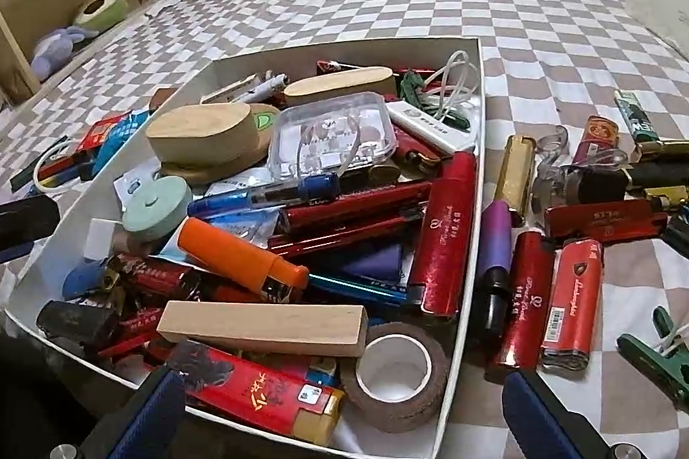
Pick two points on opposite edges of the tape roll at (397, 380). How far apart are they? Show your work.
True size ≈ 4.0 cm
Edges: (361, 413), (433, 339)
Size in the image = √((433 − 361)² + (413 − 339)²) = 103 px
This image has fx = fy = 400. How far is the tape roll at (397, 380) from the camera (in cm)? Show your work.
Distance = focal length × true size ÷ size in the image = 400 × 4.0 ÷ 103 = 15.5 cm
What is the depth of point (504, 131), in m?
0.264
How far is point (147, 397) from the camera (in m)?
0.088
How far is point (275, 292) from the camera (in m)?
0.164
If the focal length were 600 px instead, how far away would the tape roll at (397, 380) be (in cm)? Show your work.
Distance = focal length × true size ÷ size in the image = 600 × 4.0 ÷ 103 = 23.3 cm
